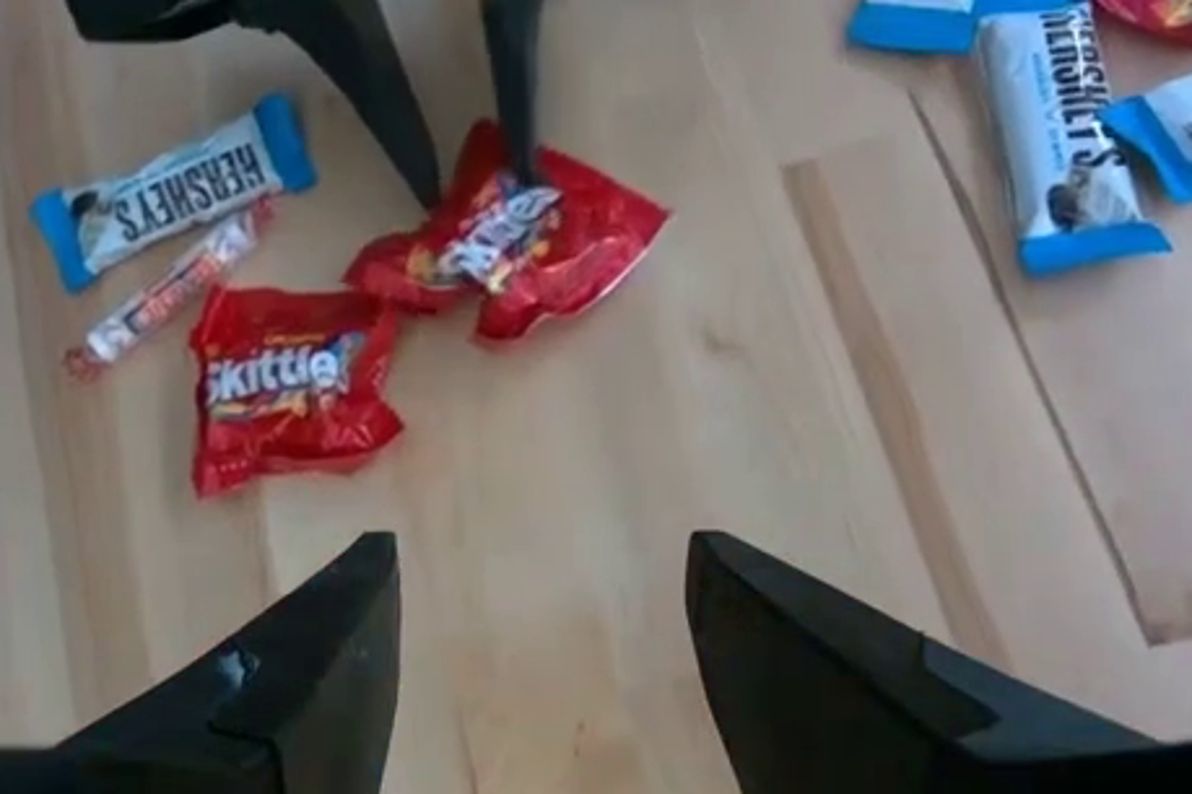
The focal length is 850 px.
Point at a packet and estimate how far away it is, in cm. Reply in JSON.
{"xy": [102, 219], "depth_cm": 27.7}
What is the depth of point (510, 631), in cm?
23.8
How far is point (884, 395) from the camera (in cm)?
23.4
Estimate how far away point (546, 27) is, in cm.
27.8
